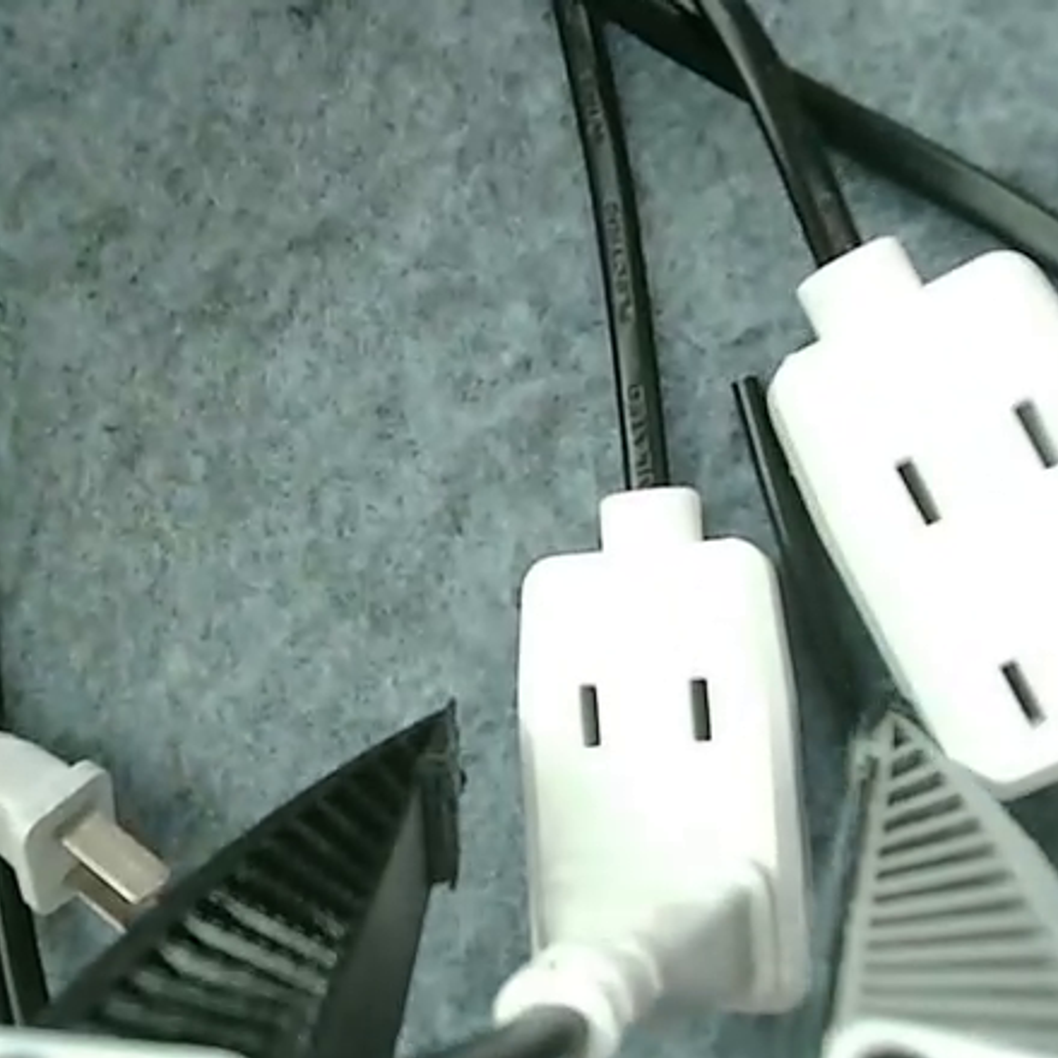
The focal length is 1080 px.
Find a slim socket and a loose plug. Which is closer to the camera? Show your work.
Slim socket: pixel (648, 720), depth: about 11.6 cm
Loose plug: pixel (34, 816), depth: about 13.7 cm
Compare the depths: 11.6 < 13.7
Answer: slim socket
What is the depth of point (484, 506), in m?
0.141
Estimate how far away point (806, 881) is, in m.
0.118
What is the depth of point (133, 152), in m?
0.157
